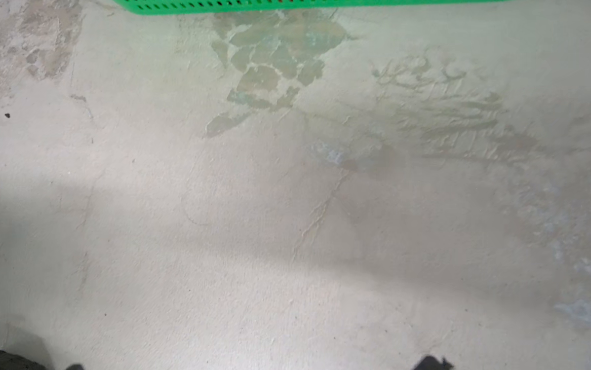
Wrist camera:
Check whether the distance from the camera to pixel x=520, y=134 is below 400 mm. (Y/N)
Y.
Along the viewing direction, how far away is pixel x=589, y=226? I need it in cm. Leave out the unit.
20.0
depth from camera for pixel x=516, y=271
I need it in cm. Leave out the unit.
19.9
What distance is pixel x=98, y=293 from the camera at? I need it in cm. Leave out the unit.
23.1
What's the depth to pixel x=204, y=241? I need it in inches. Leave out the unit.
9.0
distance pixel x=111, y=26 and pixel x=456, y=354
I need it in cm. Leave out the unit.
33.6
